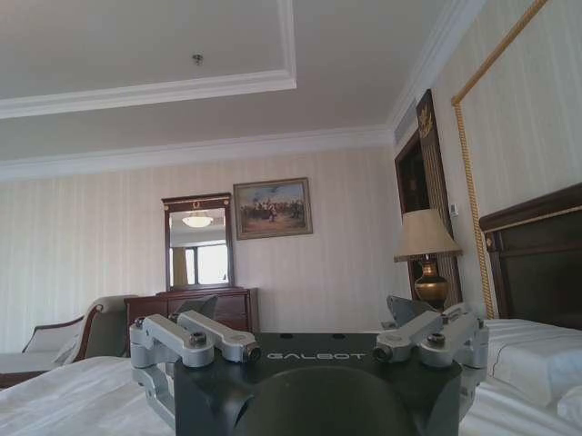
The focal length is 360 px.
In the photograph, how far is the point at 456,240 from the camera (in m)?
2.315

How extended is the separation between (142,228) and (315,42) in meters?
2.470

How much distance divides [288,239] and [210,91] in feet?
5.083

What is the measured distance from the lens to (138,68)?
2.593 m

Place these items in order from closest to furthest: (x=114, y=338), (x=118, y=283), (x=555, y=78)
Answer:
(x=555, y=78) → (x=114, y=338) → (x=118, y=283)

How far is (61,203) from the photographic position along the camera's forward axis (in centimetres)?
372.3

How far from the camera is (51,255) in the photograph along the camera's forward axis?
3635mm

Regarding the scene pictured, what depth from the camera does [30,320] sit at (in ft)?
11.599

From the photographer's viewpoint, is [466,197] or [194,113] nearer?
[466,197]

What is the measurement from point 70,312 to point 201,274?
1371mm

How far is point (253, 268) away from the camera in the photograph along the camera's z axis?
138.91 inches

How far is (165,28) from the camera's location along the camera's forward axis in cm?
222.0

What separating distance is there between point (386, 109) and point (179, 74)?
6.053ft

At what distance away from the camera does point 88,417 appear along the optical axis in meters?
0.907

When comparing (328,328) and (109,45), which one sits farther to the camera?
(328,328)

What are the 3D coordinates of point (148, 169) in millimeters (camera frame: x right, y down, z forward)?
(-1457, -546, 3746)

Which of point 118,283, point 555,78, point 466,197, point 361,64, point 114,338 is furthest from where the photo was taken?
point 118,283

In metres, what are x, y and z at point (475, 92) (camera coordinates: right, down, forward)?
(1.019, -0.701, 1.918)

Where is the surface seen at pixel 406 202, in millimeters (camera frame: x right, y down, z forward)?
(1122, -180, 3364)

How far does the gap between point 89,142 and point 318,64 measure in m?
2.407

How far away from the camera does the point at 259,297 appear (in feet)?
11.416

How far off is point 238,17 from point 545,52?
1.643 meters

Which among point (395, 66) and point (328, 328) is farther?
point (328, 328)
